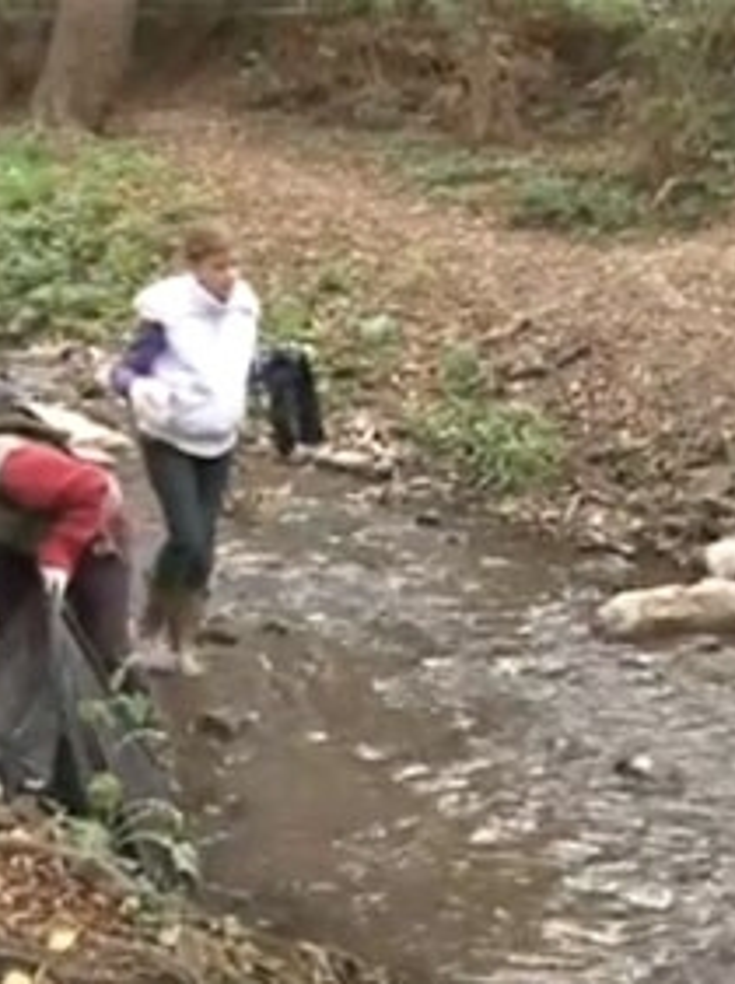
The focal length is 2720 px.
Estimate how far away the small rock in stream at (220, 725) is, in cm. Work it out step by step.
Edge pixels: (196, 716), (249, 728)
Actual size ≈ 19.4 cm
Apparent size = sqrt((249 - 196)^2 + (728 - 716)^2) = 54 px
Depth = focal length * actual size / apparent size = 2720 * 19.4 / 54 = 977.2 cm
